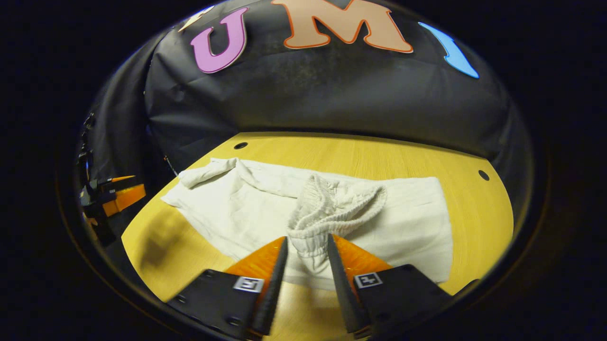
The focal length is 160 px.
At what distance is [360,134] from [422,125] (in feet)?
0.739

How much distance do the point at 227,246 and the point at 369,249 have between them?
22.1cm

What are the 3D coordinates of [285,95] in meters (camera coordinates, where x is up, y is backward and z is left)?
(0.293, -0.438, 0.061)

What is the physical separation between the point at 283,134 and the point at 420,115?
0.497 metres

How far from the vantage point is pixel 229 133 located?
61.6 centimetres

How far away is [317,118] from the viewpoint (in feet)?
1.541

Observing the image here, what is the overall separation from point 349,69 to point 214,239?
1.826ft

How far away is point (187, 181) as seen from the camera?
346 mm

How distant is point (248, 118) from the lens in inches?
21.18

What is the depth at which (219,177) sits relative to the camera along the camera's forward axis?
372 millimetres

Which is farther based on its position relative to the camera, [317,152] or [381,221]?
[317,152]

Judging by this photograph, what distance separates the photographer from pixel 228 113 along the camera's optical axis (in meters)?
0.530

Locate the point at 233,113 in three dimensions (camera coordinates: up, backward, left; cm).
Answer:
(28.3, -52.8, 29.0)

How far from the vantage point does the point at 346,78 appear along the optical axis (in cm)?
34.1

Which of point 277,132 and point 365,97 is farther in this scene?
point 277,132

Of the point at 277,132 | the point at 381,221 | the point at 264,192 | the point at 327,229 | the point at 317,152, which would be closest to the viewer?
the point at 327,229

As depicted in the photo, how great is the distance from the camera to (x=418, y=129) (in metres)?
0.371
